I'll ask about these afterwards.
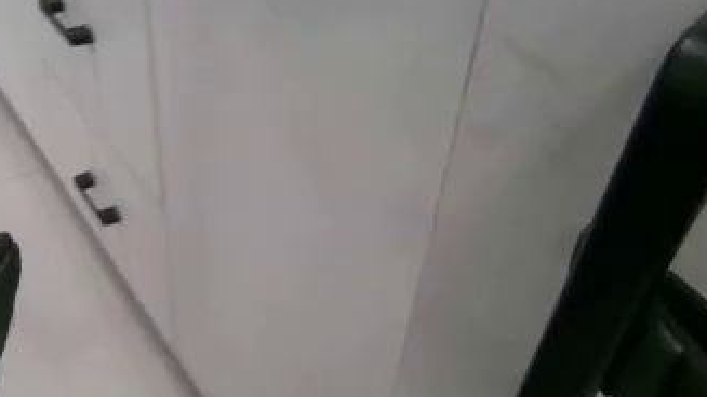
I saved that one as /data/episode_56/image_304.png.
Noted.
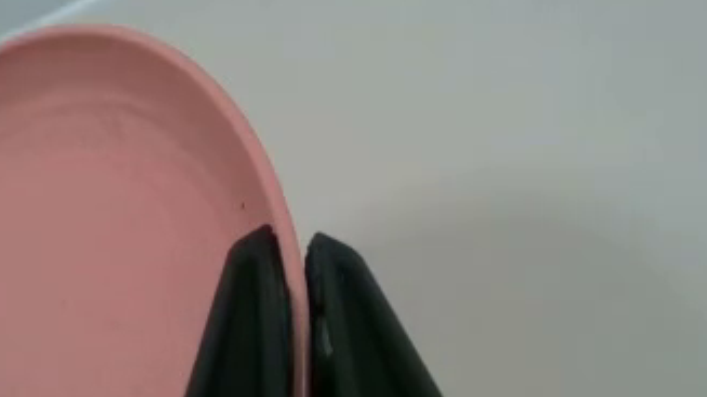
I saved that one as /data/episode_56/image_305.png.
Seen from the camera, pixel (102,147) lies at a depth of 15.9 cm.
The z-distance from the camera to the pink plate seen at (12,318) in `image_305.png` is 15.8 cm.
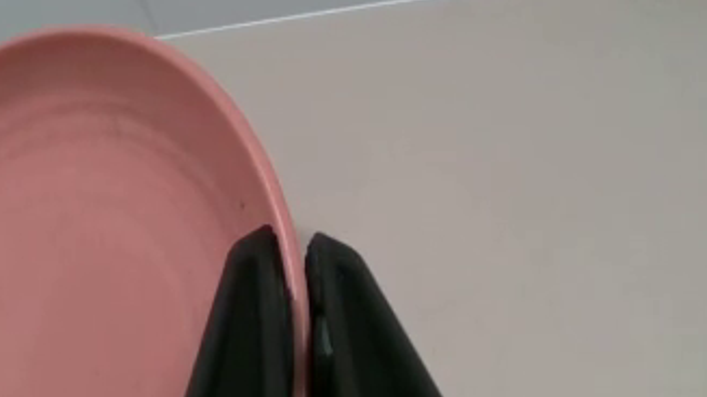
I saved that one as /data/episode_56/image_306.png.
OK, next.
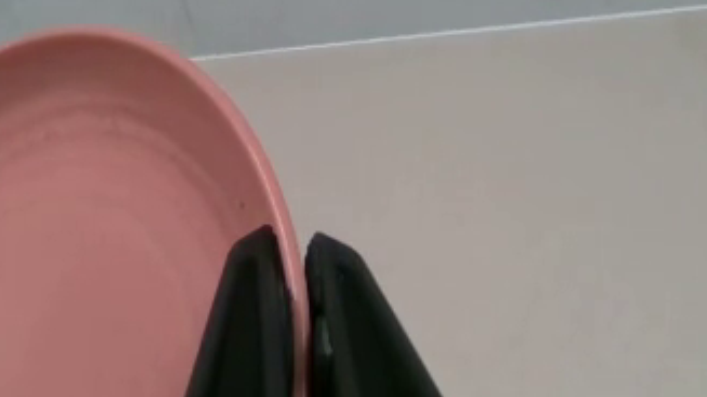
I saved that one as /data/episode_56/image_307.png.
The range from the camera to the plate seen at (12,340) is 15.2 cm.
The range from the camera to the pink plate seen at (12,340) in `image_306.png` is 15.1 cm.
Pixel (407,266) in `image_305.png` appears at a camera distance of 27.7 cm.
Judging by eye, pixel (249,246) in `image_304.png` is 47.8 cm from the camera.
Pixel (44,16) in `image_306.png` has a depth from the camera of 93.6 cm.
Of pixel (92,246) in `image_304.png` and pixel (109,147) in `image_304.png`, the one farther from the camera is pixel (92,246) in `image_304.png`.
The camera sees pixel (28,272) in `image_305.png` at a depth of 15.9 cm.
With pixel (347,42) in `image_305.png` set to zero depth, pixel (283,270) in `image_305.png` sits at -28.0 cm.
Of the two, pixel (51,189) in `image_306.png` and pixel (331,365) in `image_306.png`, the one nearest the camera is pixel (331,365) in `image_306.png`.
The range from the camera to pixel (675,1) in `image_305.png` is 32.4 cm.
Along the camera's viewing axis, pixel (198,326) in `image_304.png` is 63.4 cm out.
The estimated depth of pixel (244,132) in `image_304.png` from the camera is 43.5 cm.
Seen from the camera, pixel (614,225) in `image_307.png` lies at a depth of 52.1 cm.
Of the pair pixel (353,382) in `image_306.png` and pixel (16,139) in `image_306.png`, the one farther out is pixel (16,139) in `image_306.png`.
